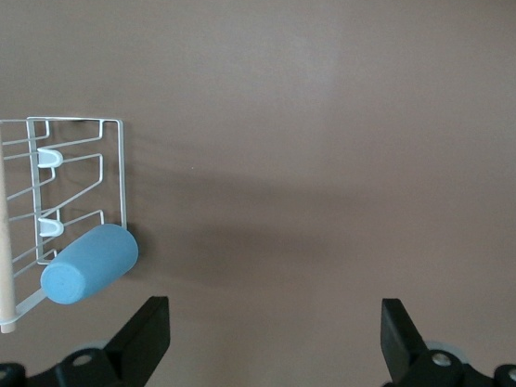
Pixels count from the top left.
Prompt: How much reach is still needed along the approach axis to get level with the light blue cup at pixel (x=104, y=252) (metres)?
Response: 0.288 m

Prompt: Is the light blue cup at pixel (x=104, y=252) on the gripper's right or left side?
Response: Left

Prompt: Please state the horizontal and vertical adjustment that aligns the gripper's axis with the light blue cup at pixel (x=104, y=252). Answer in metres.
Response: Left: 0.241 m / down: 0.072 m

